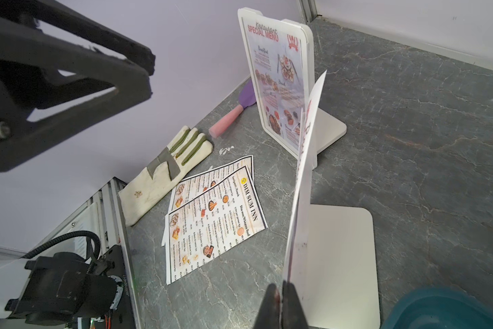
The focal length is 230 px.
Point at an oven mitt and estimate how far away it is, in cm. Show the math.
Position in the image: (189, 147)
Edges: (122, 209), (203, 133)
Size in pixels = √((203 - 122)² + (209 - 133)²) = 111 px
Actual size ≈ 26.0 cm
Depth = focal length · actual size / size in pixels = 230 · 26.0 / 111 = 53.9 cm
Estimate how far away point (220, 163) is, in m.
0.51
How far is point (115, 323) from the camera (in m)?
0.39
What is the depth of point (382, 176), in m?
0.36
